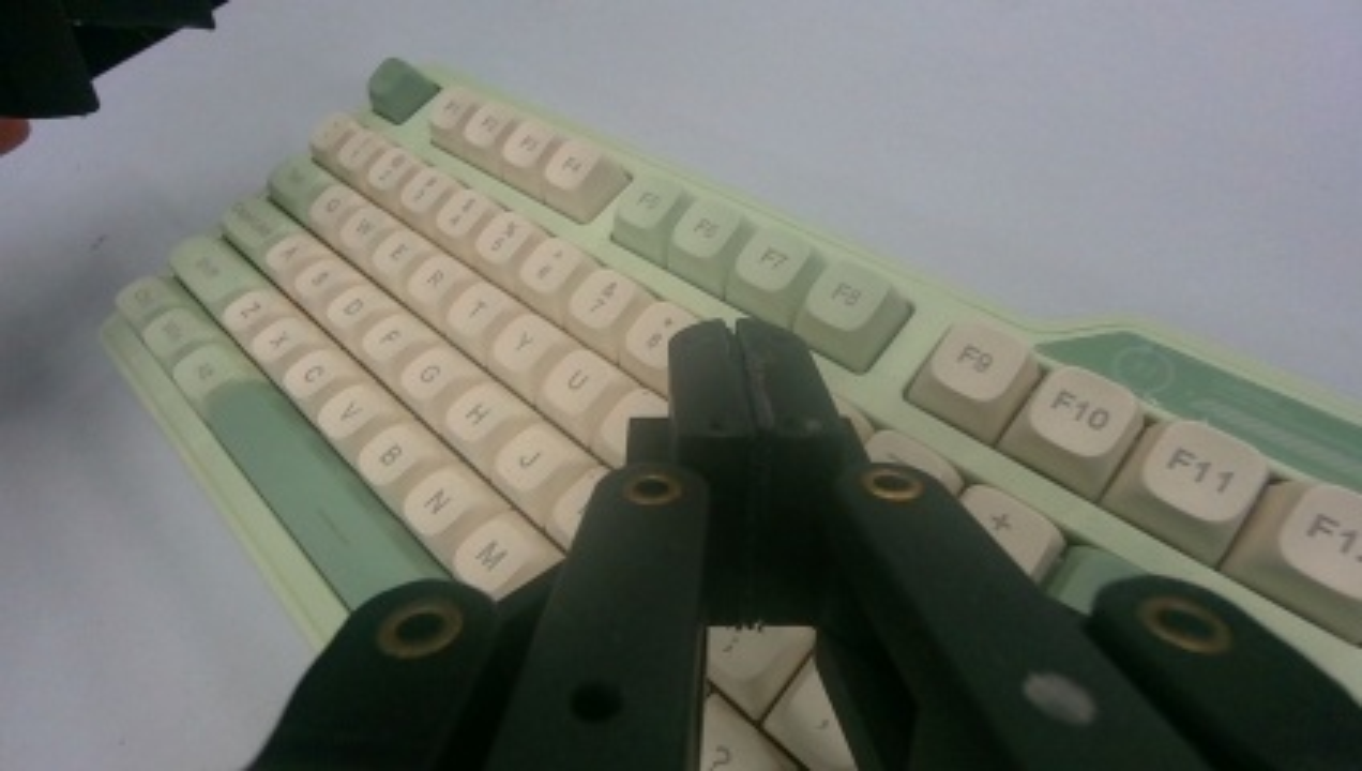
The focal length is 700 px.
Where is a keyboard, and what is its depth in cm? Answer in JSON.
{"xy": [390, 345], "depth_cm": 17.2}
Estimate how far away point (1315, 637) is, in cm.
9.9
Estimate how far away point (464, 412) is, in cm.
15.5
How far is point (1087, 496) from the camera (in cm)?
11.6
